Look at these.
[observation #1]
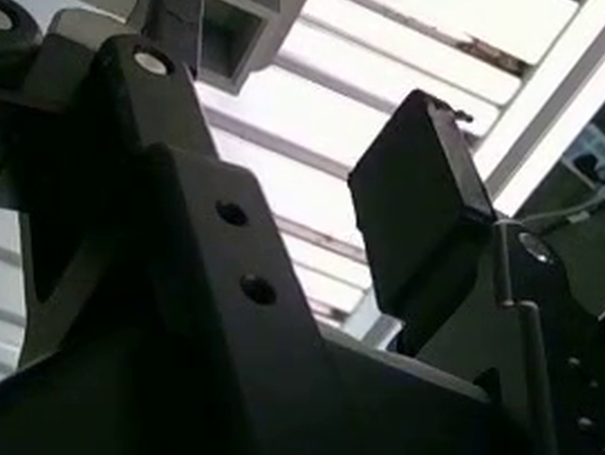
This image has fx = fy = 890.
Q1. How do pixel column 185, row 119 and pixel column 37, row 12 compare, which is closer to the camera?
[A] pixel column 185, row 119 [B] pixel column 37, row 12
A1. A

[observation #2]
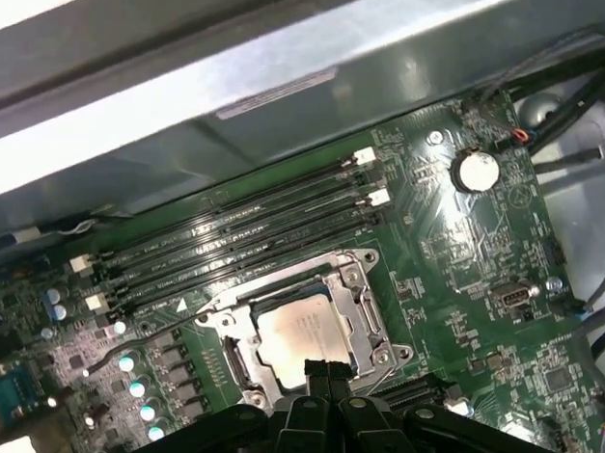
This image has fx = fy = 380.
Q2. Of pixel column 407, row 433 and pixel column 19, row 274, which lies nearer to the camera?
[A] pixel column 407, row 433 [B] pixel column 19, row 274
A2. A

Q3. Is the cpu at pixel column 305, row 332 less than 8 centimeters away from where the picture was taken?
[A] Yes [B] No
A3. B

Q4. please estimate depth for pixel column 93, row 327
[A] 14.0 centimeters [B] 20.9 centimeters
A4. B

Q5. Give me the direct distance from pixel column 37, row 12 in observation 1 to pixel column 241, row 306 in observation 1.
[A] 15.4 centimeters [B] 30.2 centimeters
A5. B

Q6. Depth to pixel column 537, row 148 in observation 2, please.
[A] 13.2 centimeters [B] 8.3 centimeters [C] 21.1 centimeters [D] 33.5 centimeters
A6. C

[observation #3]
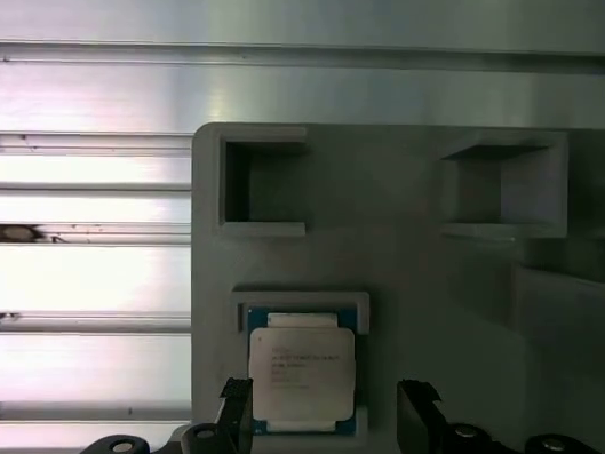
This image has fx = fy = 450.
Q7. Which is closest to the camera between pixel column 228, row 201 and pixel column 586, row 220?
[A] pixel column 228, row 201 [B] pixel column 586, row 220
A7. A

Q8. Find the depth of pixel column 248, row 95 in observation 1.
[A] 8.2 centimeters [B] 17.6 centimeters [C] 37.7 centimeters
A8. C

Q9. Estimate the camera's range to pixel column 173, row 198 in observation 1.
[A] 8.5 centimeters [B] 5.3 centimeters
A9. A

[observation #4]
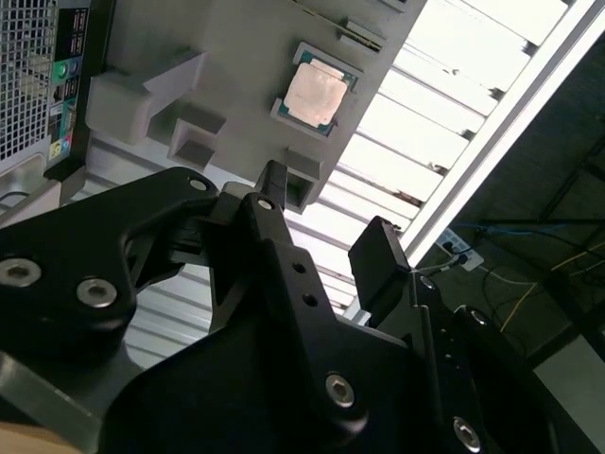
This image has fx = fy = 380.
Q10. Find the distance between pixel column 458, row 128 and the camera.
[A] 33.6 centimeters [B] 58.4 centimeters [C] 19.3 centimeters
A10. A

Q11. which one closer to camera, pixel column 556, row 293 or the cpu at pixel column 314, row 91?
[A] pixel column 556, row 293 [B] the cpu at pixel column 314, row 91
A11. B

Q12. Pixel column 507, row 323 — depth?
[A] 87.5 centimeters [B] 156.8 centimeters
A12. B

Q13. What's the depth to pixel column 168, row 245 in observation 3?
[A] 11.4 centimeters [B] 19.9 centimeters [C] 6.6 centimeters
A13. B

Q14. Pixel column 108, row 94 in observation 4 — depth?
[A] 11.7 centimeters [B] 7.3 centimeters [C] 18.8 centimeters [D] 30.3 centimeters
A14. C

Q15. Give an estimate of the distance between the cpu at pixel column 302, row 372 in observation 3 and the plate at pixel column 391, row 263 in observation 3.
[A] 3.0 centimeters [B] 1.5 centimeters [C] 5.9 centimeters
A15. C

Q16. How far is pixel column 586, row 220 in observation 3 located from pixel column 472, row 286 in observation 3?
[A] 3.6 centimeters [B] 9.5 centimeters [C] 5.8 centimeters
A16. C

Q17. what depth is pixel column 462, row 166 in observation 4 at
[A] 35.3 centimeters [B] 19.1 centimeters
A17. A

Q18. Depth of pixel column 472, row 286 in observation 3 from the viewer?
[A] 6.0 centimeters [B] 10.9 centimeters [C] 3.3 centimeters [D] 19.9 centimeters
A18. D

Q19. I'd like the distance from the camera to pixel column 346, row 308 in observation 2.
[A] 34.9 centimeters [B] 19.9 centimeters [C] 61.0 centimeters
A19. B

